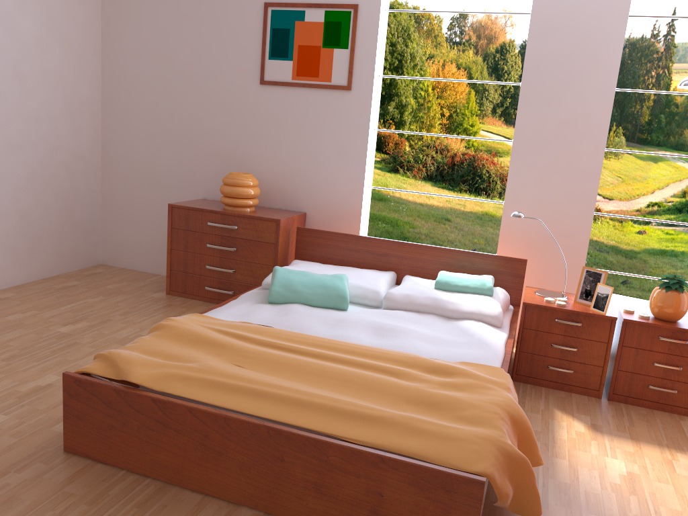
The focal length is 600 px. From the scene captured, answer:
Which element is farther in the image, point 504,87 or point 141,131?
point 504,87

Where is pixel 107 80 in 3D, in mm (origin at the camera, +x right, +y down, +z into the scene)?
(-1743, -1303, 4385)

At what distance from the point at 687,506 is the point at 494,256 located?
5.39ft

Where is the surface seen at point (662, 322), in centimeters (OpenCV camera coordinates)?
(152, 31, 284)

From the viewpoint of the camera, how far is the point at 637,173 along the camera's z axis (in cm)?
512

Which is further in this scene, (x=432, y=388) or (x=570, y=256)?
(x=570, y=256)

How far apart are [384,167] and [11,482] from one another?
4506 mm

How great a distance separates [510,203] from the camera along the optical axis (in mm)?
3606

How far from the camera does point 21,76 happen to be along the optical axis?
3.75 meters

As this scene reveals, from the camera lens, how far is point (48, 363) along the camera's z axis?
2.80 metres

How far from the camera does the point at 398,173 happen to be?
19.2 feet

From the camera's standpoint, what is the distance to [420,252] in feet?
11.7

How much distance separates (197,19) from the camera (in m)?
4.06

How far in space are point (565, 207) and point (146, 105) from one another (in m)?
2.96

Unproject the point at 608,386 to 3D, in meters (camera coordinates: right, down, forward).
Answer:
(1.32, 0.64, 2.98)

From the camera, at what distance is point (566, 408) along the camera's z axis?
2809mm

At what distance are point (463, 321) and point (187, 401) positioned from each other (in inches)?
58.6

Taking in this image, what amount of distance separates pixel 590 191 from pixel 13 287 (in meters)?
3.66

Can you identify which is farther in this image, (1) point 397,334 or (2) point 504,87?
(2) point 504,87

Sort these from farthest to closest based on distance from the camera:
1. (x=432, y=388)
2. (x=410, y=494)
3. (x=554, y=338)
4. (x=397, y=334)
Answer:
(x=554, y=338), (x=397, y=334), (x=432, y=388), (x=410, y=494)

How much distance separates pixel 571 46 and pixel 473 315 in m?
1.66

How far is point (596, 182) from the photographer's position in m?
3.43

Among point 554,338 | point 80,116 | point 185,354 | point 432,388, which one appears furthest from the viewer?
point 80,116
